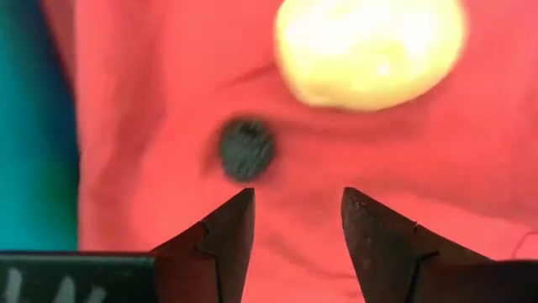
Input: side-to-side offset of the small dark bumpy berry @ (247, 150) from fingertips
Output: Best guess: 2.1 centimeters to the left.
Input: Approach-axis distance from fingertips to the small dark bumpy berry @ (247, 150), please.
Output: 1.5 centimeters in the pointing direction.
